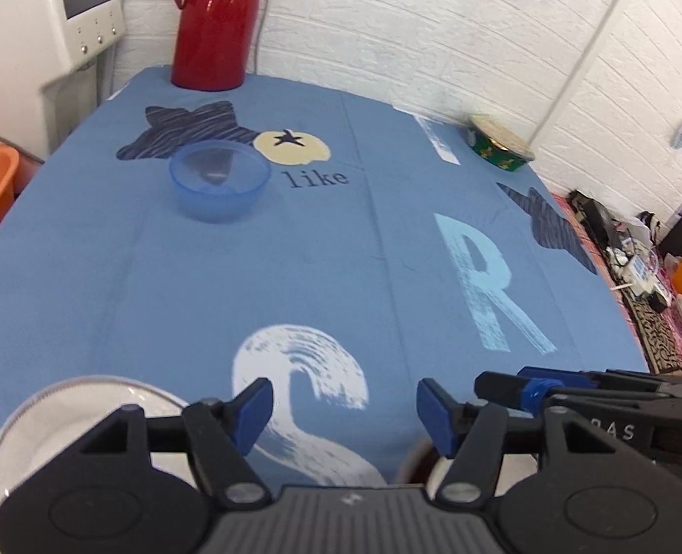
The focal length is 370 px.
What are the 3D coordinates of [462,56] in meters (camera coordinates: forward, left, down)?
(0.637, -0.245, -0.462)

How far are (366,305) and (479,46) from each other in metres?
0.637

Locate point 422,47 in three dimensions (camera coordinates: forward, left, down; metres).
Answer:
(0.625, -0.157, -0.463)

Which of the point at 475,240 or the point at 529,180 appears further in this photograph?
the point at 529,180

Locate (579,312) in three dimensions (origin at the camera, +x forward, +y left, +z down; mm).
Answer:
(441, -336, 46)

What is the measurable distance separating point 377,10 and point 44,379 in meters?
0.741

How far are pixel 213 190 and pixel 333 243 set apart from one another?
0.469 feet

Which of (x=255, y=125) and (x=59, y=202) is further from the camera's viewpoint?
(x=255, y=125)

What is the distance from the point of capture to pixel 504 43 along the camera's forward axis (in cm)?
60.7

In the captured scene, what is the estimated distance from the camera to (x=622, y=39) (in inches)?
21.40

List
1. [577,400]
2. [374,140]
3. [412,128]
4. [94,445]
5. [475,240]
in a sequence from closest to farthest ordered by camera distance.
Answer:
1. [94,445]
2. [577,400]
3. [475,240]
4. [374,140]
5. [412,128]

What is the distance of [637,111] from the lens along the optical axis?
27.24 inches

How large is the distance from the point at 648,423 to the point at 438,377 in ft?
0.708

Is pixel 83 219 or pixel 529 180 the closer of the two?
pixel 83 219

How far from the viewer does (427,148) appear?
615mm

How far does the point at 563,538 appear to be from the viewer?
39 millimetres

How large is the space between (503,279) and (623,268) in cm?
65.0

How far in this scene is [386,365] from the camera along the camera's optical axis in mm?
298

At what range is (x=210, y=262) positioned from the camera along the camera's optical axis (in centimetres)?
31.3

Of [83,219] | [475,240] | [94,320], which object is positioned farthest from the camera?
[475,240]

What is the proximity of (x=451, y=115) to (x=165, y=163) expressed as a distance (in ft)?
2.038

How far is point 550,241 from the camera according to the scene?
0.545 m

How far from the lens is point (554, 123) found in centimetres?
74.7
